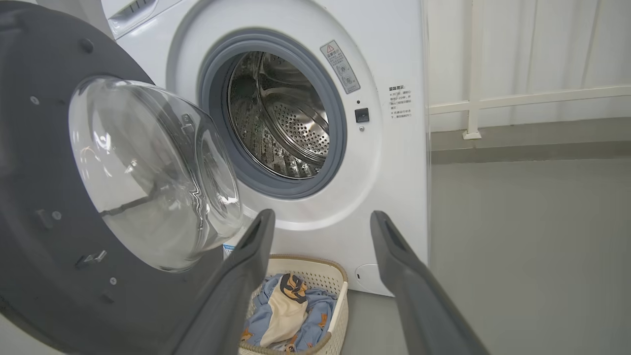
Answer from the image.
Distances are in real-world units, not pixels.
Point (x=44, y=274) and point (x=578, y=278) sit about 34.2 inches from each other.
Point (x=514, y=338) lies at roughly 17.7 inches from the camera.
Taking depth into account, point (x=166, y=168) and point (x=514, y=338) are 26.2 inches apart.
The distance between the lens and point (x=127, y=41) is 19.0 inches.
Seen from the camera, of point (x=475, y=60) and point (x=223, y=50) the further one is point (x=475, y=60).
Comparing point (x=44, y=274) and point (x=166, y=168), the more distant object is point (x=166, y=168).
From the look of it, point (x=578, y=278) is 20.2 inches from the camera.
